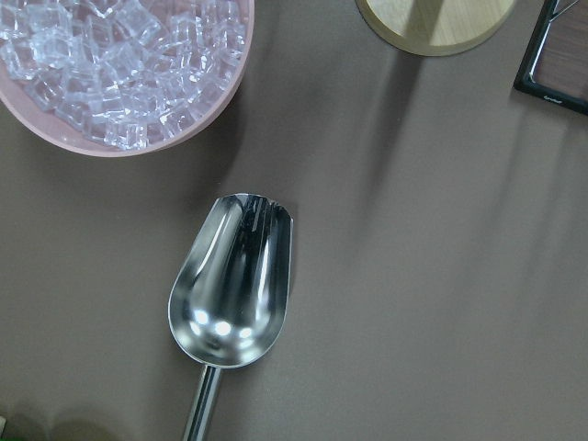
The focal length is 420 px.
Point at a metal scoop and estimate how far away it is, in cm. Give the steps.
Pixel: (230, 291)
Edges: (168, 311), (282, 325)
Span in pixels = √((282 - 168)² + (325 - 311)²) = 115 px
Actual span ≈ 9.7 cm
Depth = focal length × actual span / span in pixels = 420 × 9.7 / 115 = 35.4 cm
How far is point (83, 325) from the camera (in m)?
0.40
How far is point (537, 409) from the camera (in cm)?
38.7
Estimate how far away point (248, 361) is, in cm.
35.3
